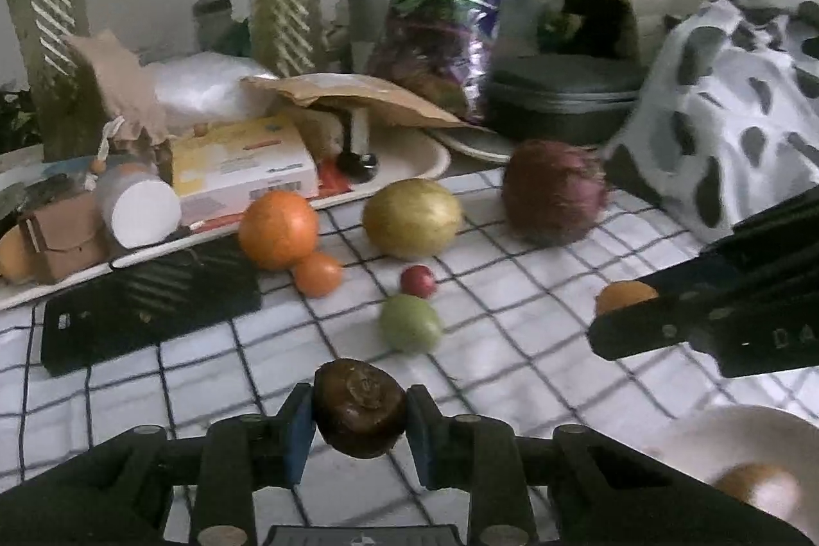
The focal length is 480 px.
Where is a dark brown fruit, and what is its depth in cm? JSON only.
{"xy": [361, 416], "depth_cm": 13.7}
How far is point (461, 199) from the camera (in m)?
0.36
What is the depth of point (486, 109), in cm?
42.2
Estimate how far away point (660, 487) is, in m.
0.06
